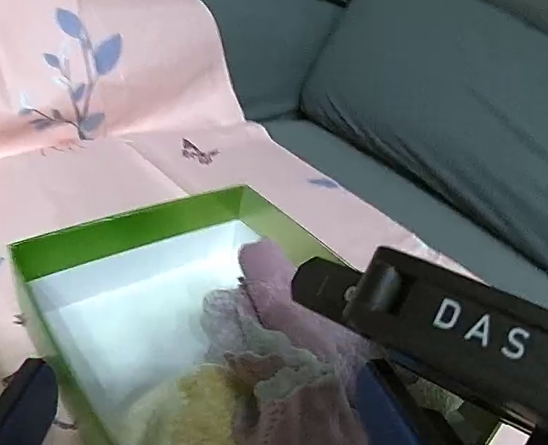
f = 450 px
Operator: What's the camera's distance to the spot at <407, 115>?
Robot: Depth: 679 millimetres.
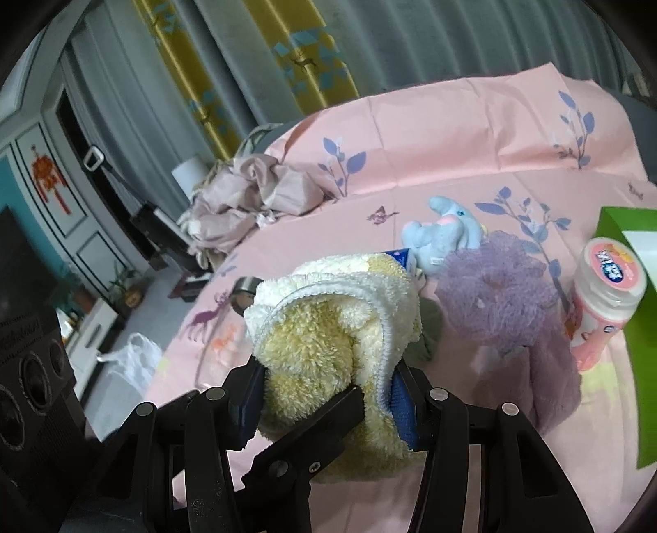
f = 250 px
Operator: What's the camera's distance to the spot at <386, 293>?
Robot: Depth: 100 millimetres.
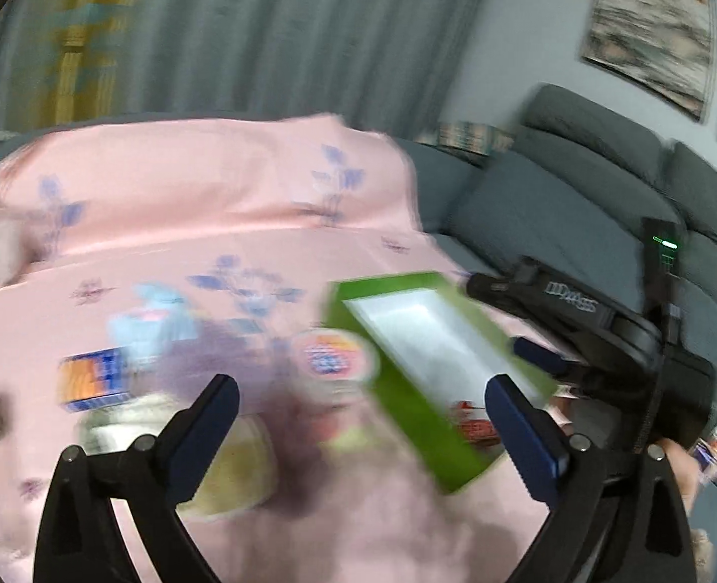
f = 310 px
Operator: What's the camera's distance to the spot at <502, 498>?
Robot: Depth: 263 millimetres.
